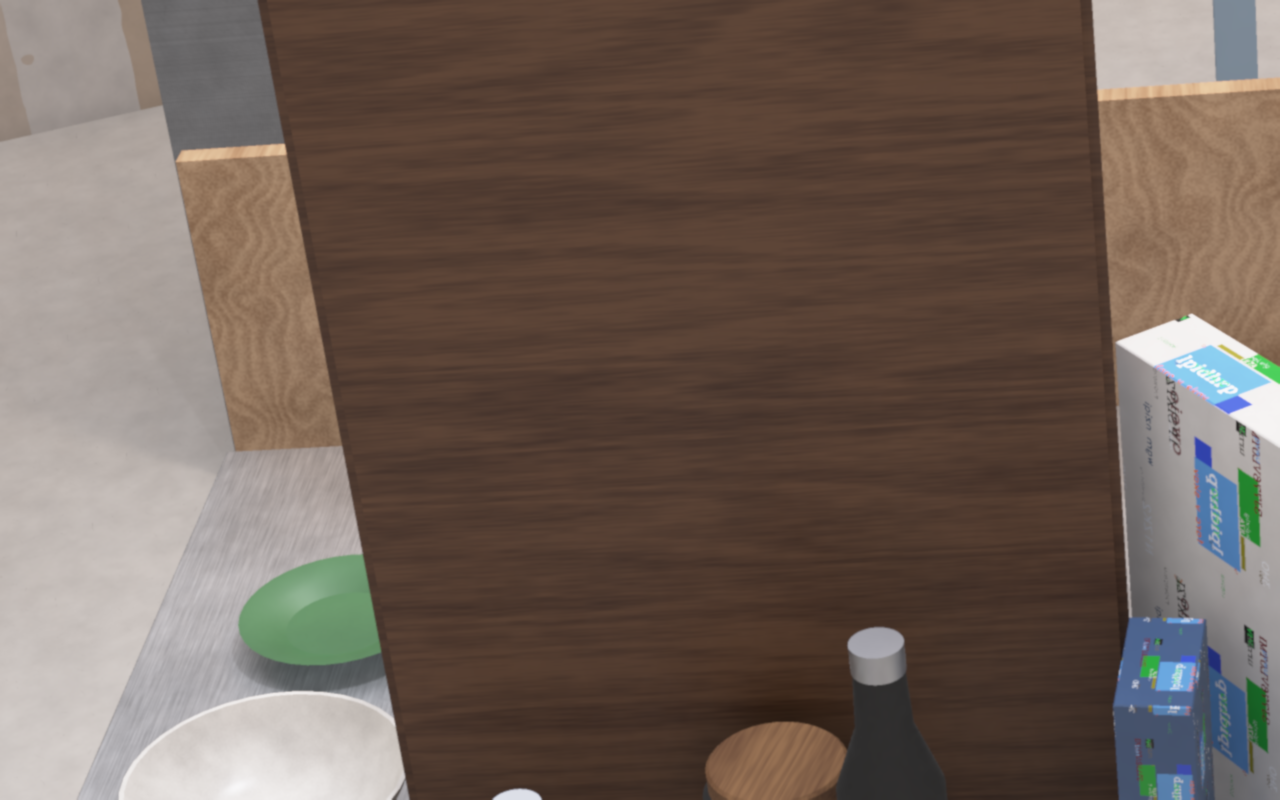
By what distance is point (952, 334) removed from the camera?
1799mm

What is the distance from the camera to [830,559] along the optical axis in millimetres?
1877

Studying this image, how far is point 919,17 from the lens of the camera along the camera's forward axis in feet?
5.611

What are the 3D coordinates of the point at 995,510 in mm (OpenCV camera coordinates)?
(200, 62, 1851)

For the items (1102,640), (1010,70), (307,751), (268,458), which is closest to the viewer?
(1010,70)

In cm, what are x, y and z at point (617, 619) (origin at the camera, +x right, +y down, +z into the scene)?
(-1.3, 12.7, 191.1)

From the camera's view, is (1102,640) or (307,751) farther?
(307,751)

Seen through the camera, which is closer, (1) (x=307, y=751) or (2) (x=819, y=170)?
(2) (x=819, y=170)

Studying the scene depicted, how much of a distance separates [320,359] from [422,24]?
82.0 centimetres

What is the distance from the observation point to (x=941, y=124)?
1.739m

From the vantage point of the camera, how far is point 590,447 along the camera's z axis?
6.090 ft

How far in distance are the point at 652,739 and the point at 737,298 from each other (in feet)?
0.985

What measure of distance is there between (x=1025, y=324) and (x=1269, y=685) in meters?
0.244

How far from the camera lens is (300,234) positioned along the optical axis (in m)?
2.480

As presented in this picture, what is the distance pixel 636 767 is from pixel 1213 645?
350mm

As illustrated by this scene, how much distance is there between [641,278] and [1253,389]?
0.338 metres

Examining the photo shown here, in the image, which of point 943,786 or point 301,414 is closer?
point 943,786

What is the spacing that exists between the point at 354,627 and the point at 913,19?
73.9 centimetres

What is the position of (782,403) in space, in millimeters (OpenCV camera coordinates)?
(79, 2, 1830)

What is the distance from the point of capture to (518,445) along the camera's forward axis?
1860mm

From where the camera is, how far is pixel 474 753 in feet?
6.456

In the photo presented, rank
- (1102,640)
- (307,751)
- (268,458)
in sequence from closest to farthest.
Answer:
(1102,640) < (307,751) < (268,458)

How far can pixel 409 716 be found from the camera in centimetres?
195.9
